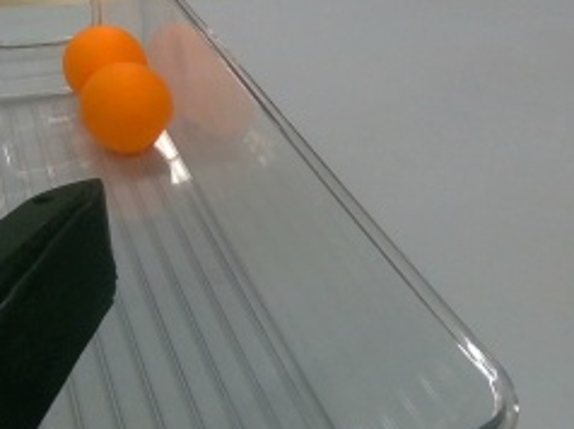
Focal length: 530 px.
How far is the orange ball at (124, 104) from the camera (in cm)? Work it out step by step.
True size ≈ 3.7 cm
Edge pixels: (94, 74), (155, 136)
Size in pixels = √((155 - 94)² + (136 - 74)²) = 87 px
Distance = focal length · true size / size in pixels = 530 · 3.7 / 87 = 22.5 cm
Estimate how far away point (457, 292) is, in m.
0.210
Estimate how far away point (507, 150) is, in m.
0.298
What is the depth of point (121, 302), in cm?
18.5
